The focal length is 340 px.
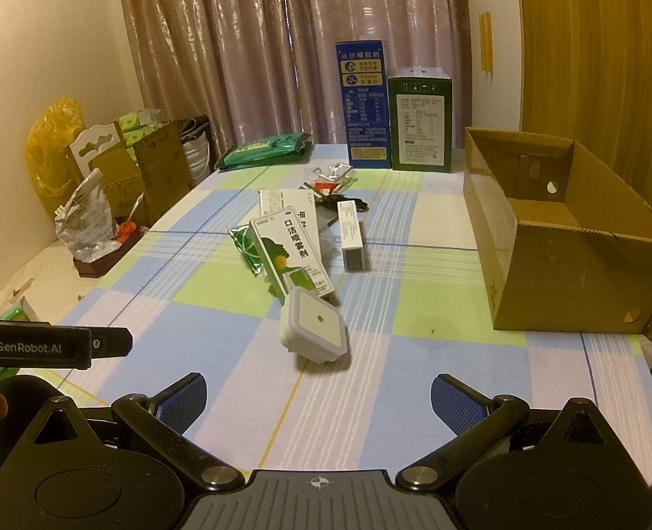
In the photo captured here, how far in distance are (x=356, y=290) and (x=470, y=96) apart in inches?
55.67

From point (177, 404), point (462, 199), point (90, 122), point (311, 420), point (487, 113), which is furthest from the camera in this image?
point (90, 122)

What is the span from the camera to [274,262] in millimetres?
377

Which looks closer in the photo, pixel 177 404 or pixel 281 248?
pixel 177 404

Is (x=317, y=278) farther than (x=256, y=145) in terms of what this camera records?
No

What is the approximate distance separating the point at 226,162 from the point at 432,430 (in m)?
0.761

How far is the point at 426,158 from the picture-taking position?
66.8 centimetres

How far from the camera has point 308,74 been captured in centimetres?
149.2

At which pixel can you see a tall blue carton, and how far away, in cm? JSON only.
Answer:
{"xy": [364, 106], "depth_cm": 64.2}

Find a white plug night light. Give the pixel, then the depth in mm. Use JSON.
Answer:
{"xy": [313, 328], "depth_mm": 306}

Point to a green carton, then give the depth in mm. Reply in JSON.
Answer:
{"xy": [421, 119], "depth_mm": 621}

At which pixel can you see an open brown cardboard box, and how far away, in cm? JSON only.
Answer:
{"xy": [559, 248], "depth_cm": 25.9}

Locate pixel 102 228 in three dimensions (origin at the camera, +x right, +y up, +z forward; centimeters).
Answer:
(-86.9, 16.3, 113.0)

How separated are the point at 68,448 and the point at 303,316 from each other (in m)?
0.264

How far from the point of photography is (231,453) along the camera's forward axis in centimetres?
25.3

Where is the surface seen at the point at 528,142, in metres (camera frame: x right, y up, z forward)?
(0.349, 0.218, 0.492)

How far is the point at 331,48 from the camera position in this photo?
1.408 m

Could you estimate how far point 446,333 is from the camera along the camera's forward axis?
0.341 m

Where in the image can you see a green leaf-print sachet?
(245, 248)

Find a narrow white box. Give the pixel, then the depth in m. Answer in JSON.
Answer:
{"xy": [351, 236], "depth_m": 0.445}

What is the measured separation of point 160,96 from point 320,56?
1.040 metres

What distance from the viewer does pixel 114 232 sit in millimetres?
1168

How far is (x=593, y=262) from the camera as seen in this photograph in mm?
254
